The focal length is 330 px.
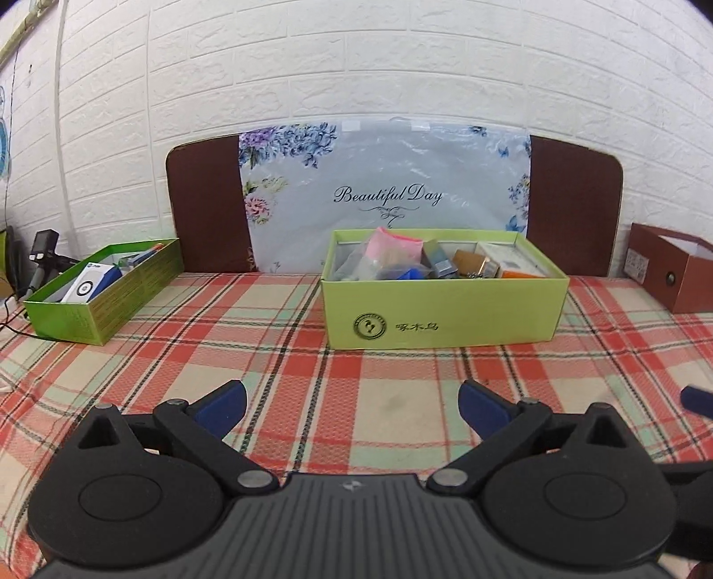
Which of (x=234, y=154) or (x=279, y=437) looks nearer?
(x=279, y=437)

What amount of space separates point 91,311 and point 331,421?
355 mm

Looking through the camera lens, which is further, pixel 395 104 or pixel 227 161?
pixel 227 161

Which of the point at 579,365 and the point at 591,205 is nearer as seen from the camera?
the point at 579,365

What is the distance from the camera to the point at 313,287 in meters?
0.502

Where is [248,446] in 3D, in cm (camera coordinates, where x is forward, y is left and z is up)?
(25.0, 8.6, -12.2)

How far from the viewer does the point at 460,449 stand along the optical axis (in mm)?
236

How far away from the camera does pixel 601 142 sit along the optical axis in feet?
1.367

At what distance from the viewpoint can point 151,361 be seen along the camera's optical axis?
13.64 inches

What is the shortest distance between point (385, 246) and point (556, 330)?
0.830 ft

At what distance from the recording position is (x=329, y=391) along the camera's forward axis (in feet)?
1.019

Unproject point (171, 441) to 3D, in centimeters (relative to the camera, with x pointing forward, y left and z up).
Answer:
(7.4, 4.9, -3.8)

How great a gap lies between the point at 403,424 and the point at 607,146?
1.929ft

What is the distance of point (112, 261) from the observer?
1.912ft

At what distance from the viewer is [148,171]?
1.736ft

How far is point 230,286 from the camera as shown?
0.524m

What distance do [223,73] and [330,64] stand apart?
0.617ft

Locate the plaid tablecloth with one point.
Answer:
(285, 356)
